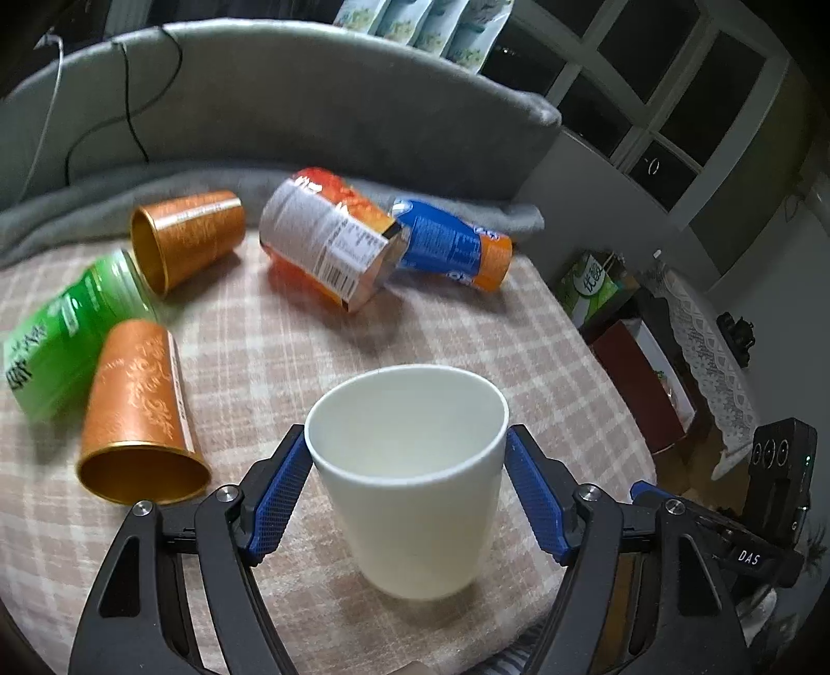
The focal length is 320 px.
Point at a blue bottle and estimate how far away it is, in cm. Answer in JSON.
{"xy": [451, 248], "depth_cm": 27.1}
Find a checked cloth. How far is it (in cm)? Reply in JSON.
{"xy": [321, 358], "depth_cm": 21.7}
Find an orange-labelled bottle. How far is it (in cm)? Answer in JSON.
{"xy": [326, 243], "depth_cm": 19.5}
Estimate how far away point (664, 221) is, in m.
0.59
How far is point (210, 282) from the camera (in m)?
0.21
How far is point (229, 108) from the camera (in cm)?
19.5
